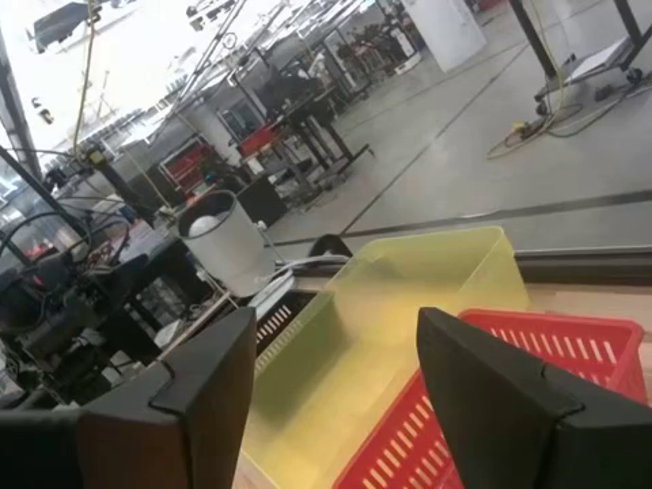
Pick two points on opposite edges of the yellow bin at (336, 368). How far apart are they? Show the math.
Actual size ≈ 31.6 cm
Edge pixels: (248, 456), (499, 228)
Size in pixels = √((499 - 248)² + (456 - 228)²) = 339 px
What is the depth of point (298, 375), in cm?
45.2
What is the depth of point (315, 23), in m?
3.718
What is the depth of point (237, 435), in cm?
8.6
